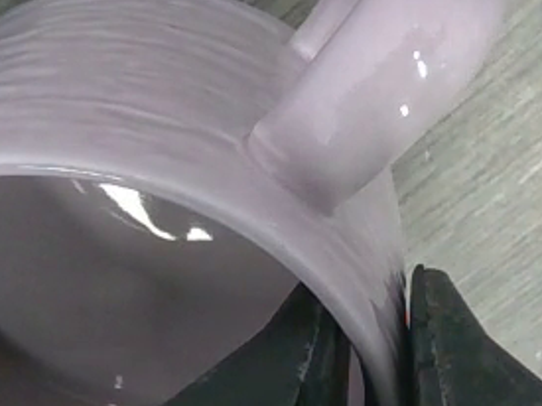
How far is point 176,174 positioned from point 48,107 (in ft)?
0.07

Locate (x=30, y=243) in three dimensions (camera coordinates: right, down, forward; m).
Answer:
(-0.051, 0.009, 0.193)

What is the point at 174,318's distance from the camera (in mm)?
200

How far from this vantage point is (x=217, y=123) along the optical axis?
0.11 metres

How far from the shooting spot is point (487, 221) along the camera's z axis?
22.6cm

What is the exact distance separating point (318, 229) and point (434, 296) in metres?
0.03

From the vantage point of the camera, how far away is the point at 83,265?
0.643 feet

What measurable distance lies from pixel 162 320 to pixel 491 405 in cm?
12.5

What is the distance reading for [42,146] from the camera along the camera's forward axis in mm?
101

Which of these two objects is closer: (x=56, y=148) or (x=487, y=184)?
(x=56, y=148)

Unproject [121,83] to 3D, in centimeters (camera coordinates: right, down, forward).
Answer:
(-1.9, -1.6, 11.6)

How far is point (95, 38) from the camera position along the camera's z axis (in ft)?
0.43

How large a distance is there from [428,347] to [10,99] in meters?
0.06

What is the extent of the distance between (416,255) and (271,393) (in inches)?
5.75

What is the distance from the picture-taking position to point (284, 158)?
106 mm

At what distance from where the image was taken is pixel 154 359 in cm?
19.9

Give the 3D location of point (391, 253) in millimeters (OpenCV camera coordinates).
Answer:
(19, 8, 129)

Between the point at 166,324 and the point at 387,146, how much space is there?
0.358 feet

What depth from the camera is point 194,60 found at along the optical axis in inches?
5.02
